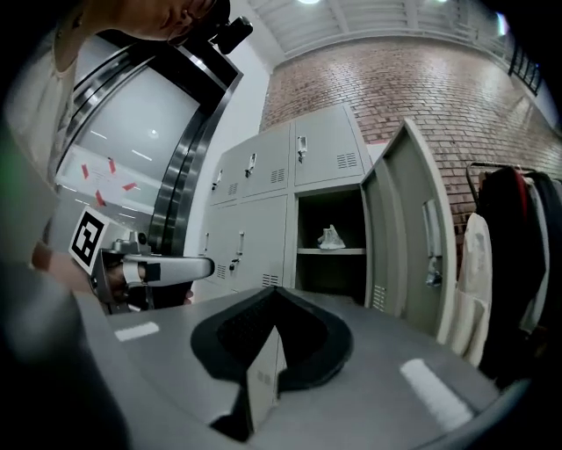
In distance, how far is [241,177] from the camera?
0.698 metres

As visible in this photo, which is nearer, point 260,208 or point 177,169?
point 260,208

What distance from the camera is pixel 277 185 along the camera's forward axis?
559mm

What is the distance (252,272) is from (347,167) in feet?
1.780

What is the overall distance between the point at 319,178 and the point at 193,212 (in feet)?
2.438

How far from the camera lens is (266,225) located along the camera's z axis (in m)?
0.538

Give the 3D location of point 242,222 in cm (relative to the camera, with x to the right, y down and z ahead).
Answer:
(-18.0, -0.1, 60.6)

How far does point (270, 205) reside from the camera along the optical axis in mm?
555

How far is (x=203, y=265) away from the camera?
140 millimetres

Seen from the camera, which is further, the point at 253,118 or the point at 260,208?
the point at 253,118

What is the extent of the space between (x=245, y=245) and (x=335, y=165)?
0.492 m

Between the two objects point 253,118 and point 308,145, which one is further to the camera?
point 253,118

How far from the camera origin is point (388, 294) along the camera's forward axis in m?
0.221

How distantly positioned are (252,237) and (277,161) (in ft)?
1.230

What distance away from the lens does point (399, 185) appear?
8.69 inches

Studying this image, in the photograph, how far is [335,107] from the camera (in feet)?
1.695

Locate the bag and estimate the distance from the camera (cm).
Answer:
(330, 236), 44.7 cm

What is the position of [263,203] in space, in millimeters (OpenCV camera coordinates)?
(-76, -86, 574)
